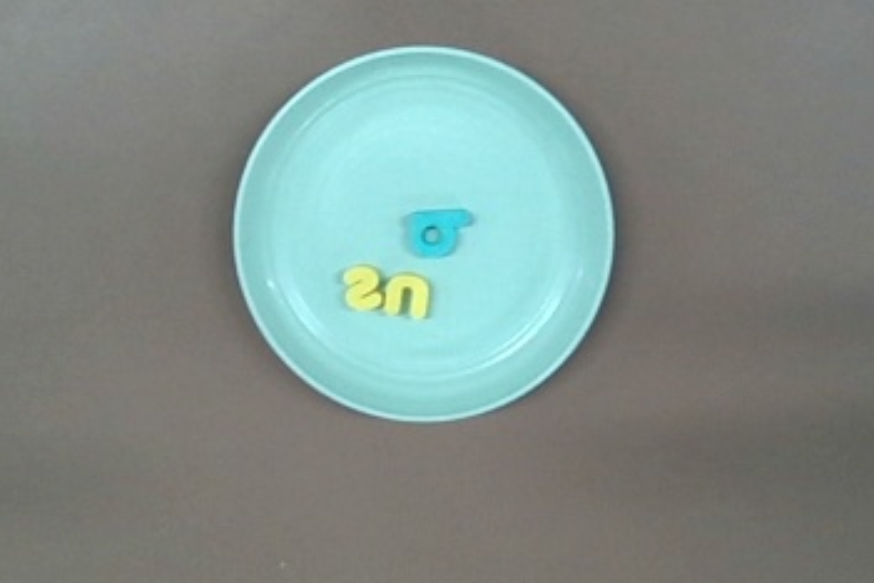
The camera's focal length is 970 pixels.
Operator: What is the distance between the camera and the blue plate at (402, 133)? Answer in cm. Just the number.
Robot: 51.3
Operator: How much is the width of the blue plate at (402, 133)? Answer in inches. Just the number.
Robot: 7.8
